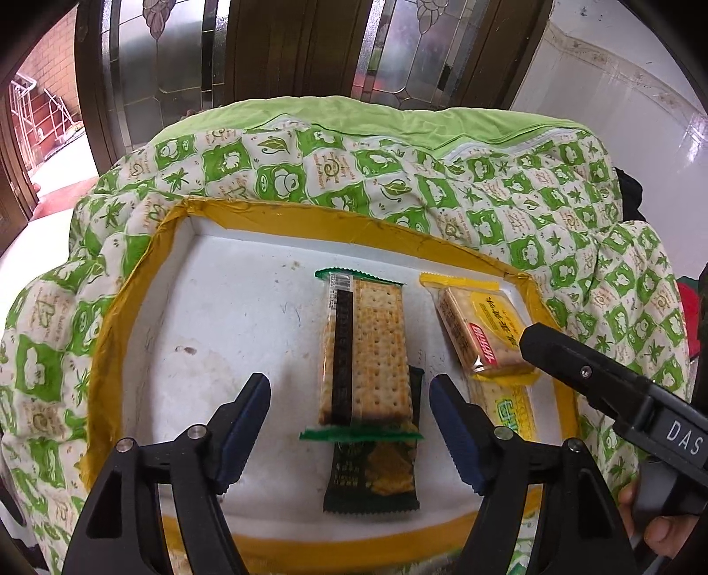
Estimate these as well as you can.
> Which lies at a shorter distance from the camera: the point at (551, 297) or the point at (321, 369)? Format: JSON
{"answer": "point at (321, 369)"}
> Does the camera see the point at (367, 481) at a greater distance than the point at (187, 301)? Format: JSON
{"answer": false}
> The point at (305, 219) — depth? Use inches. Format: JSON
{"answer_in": 6.7}
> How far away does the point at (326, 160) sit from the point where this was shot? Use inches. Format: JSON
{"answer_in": 7.9}
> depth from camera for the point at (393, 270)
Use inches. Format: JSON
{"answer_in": 8.1}
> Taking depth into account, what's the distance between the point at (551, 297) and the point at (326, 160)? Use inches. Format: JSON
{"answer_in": 10.7}
